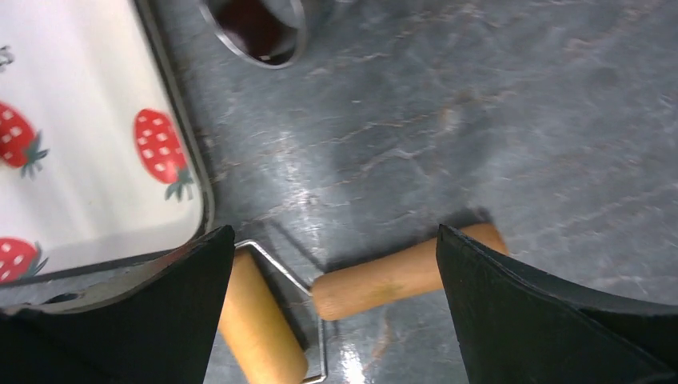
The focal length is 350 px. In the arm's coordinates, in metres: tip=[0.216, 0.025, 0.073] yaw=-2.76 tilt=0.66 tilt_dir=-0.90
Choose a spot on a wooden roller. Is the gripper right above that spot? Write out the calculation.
Wooden roller: pixel (255, 330)
Going straight down, the gripper lands at: (360, 193)
Error right in the image ~ -0.060 m
Error up in the image ~ -0.083 m
Image right, in the arm's axes = (cos(yaw), sin(yaw)) = (cos(-2.76), sin(-2.76)) = (-0.928, -0.372)
Image up, in the arm's axes = (-sin(yaw), cos(yaw)) = (0.372, -0.928)
Move = error right * image right + error up * image up = -0.060 * (-0.928, -0.372) + (-0.083) * (0.372, -0.928) = (0.025, 0.099) m
New position = tip + move = (0.216, 0.025) + (0.025, 0.099) = (0.241, 0.124) m
Length of the move = sqrt(0.025**2 + 0.099**2) = 0.102 m
Lined up (within 0.02 m)? 0.102 >= 0.02, so no
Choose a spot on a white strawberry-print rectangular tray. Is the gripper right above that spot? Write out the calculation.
White strawberry-print rectangular tray: pixel (102, 191)
Going straight down, the gripper lands at: (360, 193)
Error right in the image ~ -0.191 m
Error up in the image ~ -0.007 m
Image right, in the arm's axes = (cos(yaw), sin(yaw)) = (cos(-2.76), sin(-2.76)) = (-0.928, -0.372)
Image up, in the arm's axes = (-sin(yaw), cos(yaw)) = (0.372, -0.928)
Move = error right * image right + error up * image up = -0.191 * (-0.928, -0.372) + (-0.007) * (0.372, -0.928) = (0.175, 0.078) m
New position = tip + move = (0.216, 0.025) + (0.175, 0.078) = (0.391, 0.103) m
Length of the move = sqrt(0.175**2 + 0.078**2) = 0.192 m
Lined up (within 0.02 m)? 0.192 >= 0.02, so no
